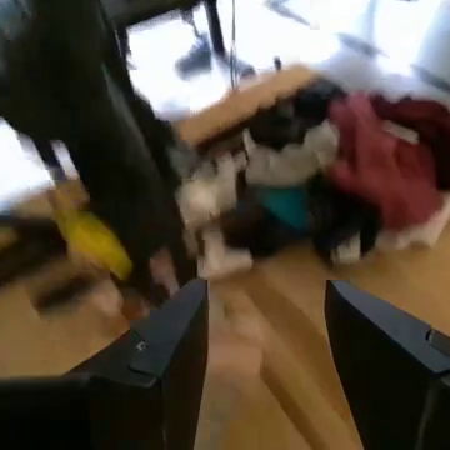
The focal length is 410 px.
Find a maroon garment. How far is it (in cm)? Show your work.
Position in the image: (381, 170)
Edge pixels: (336, 127), (433, 211)
Size in the image = sqrt((433 - 336)**2 + (211 - 127)**2) = 128 px
True size ~ 16.5 cm
Distance from the camera = focal length * true size / size in the image = 410 * 16.5 / 128 = 52.9 cm
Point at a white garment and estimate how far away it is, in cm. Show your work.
Position in the image: (278, 169)
Edge pixels: (249, 161), (336, 150)
Size in the image = sqrt((336 - 249)**2 + (161 - 150)**2) = 88 px
True size ~ 12.3 cm
Distance from the camera = focal length * true size / size in the image = 410 * 12.3 / 88 = 57.3 cm
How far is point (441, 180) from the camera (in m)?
0.551
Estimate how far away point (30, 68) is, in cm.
23.1
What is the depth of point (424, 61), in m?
2.301
